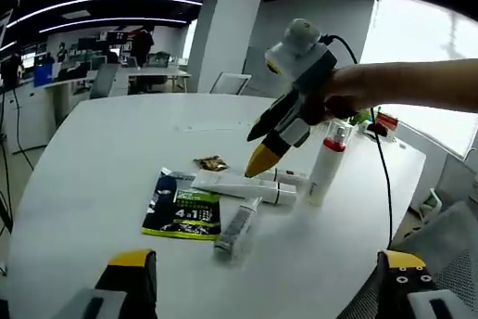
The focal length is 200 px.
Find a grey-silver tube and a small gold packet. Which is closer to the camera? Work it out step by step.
Grey-silver tube: pixel (237, 226), depth ≈ 25.1 cm
Small gold packet: pixel (213, 163), depth ≈ 42.8 cm
Comparison: 25.1 < 42.8
Answer: grey-silver tube
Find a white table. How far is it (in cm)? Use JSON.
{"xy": [106, 158], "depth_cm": 33.4}
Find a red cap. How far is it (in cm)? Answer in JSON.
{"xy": [334, 144], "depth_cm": 32.9}
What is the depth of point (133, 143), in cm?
41.9
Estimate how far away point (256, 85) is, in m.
3.610
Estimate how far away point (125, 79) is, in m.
1.627
